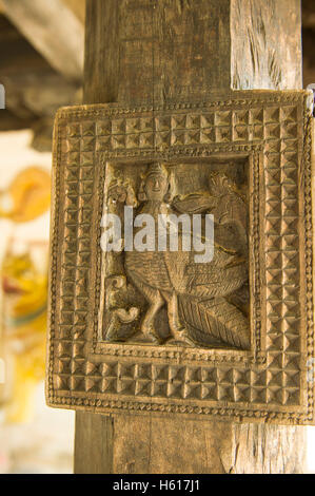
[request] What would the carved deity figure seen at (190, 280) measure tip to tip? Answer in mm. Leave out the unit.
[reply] 190
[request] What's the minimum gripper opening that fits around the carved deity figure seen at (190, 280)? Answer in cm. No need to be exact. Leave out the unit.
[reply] 13
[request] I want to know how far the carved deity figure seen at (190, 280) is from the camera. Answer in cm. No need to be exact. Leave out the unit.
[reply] 68
